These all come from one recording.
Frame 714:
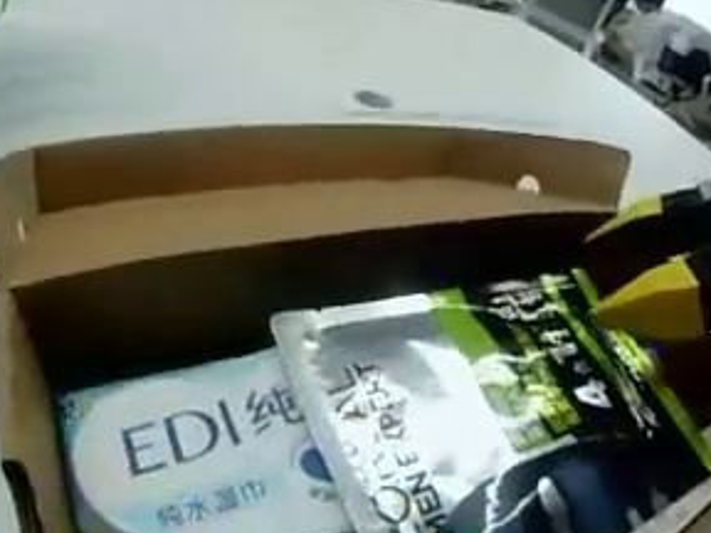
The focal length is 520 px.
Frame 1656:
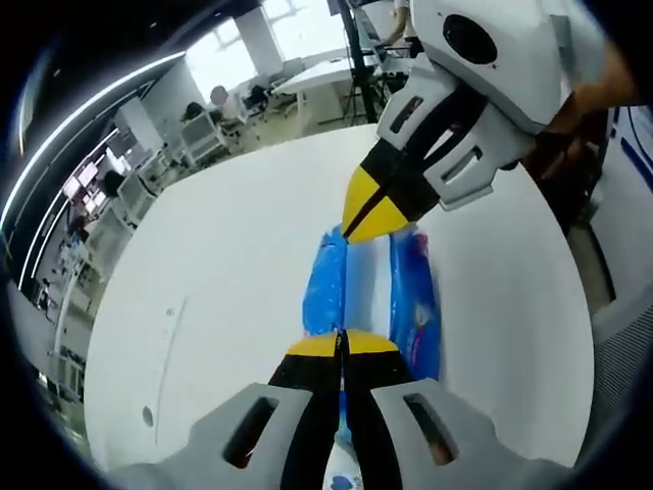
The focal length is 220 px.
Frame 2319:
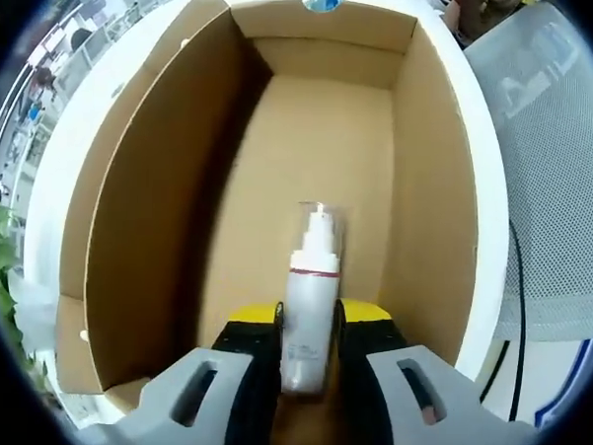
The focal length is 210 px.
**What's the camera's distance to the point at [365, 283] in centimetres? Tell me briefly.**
13.4 cm from the camera.

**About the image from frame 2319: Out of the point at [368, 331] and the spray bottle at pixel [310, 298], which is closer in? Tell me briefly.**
It's the point at [368, 331].

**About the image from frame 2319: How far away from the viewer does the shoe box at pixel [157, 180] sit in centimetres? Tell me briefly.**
Approximately 10.3 cm.

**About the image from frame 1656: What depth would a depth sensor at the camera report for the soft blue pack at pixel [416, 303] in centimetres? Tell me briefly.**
Approximately 13.0 cm.

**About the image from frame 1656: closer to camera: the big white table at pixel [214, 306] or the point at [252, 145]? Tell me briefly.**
The big white table at pixel [214, 306] is in front.

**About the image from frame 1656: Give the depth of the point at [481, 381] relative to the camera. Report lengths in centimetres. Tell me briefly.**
It's 12.7 cm away.

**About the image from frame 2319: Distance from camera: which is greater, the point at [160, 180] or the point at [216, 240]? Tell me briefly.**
The point at [216, 240] is the farther one.

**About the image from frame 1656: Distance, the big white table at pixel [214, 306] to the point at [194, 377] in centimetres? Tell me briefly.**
approx 10.9 cm

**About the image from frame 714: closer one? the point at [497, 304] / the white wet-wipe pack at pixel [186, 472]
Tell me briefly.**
The white wet-wipe pack at pixel [186, 472], I think.

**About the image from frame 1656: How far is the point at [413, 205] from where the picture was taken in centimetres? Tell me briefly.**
It's about 11.0 cm away.

